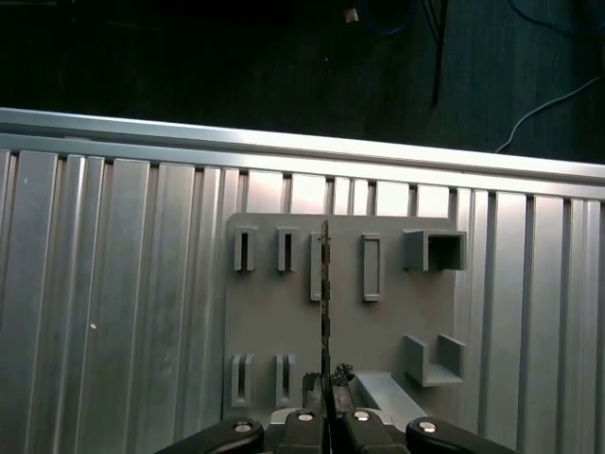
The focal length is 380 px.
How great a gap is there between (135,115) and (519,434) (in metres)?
1.150

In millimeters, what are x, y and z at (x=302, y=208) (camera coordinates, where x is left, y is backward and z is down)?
(-1, -340, -21)

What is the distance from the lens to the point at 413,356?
31.6cm

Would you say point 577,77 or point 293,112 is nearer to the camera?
point 293,112

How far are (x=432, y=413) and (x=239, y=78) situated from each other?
1059mm

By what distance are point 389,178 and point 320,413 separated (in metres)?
0.267

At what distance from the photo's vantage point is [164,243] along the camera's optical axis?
327 millimetres

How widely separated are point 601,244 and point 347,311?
0.879 ft

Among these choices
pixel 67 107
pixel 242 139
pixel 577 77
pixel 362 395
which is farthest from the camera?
pixel 577 77

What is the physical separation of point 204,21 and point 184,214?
1.033 m

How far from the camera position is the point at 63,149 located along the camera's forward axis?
32.1cm

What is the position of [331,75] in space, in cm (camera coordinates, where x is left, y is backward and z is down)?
(-9.3, -116.2, -48.8)

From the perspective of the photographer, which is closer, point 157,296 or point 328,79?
point 157,296

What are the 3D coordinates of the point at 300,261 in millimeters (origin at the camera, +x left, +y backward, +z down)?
(1, -331, 26)

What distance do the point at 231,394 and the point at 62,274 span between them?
0.176 metres

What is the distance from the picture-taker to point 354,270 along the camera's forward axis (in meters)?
0.336

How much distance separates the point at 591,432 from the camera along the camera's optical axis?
14.18 inches

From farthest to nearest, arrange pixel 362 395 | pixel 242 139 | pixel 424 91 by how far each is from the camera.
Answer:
1. pixel 424 91
2. pixel 242 139
3. pixel 362 395

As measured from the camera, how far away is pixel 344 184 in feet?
1.136

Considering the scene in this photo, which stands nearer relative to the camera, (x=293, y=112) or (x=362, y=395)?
(x=362, y=395)

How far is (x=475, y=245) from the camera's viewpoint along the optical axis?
1.165 feet

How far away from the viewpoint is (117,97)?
3.591 ft

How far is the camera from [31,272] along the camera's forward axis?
316 millimetres
